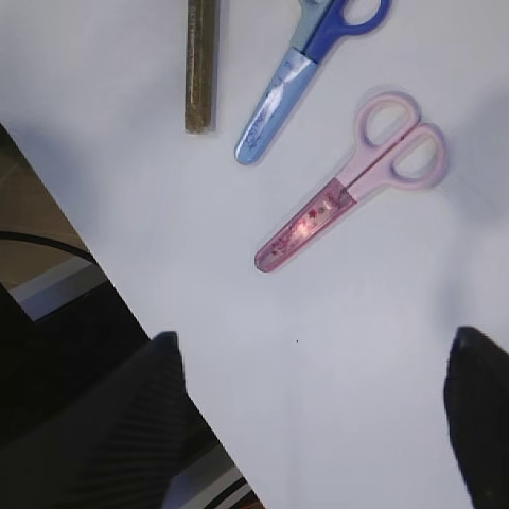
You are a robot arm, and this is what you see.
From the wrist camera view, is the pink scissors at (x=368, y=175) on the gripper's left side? no
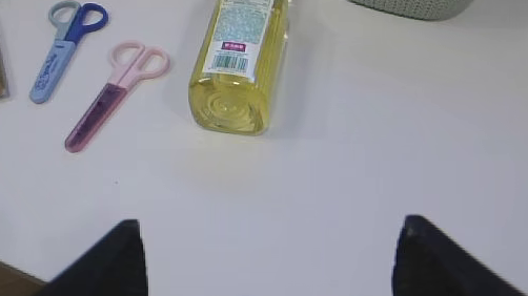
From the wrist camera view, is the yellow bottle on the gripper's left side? yes
